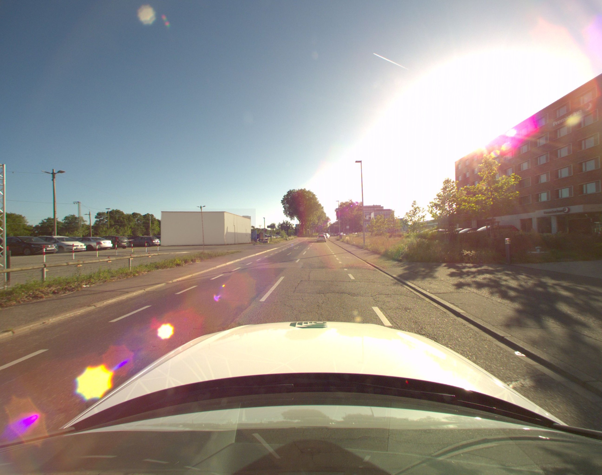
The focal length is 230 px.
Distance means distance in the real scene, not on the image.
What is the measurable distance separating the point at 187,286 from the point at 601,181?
47.2m

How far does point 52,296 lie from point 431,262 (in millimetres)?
13439

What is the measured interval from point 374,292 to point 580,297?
4149 mm

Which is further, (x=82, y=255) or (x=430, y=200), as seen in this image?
(x=430, y=200)

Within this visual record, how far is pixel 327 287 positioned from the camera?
248 inches

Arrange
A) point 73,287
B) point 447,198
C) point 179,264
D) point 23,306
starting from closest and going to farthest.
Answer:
point 23,306
point 73,287
point 179,264
point 447,198

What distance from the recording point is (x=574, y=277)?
6.52 m

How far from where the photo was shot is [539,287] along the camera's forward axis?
5610 millimetres

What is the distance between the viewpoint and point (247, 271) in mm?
9515

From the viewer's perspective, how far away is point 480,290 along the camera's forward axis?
18.4 ft

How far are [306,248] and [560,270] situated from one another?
16588 mm

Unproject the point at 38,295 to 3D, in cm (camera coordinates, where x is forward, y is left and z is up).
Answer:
(600, 709, -157)

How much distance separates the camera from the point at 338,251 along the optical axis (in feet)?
61.2

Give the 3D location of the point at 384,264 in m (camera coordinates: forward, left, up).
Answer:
(10.73, -3.80, -1.32)

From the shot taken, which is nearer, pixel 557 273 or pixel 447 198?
pixel 557 273

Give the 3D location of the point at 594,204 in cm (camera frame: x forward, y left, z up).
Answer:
(2828, -3635, 395)

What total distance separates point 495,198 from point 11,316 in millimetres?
21704

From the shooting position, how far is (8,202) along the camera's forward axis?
6.44 metres

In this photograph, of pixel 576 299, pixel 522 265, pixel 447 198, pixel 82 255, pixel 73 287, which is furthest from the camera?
pixel 447 198

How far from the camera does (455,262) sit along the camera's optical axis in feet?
33.4

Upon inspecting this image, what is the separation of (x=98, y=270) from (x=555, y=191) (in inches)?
2113

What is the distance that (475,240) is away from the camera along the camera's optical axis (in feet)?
49.0

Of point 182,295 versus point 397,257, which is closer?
point 182,295
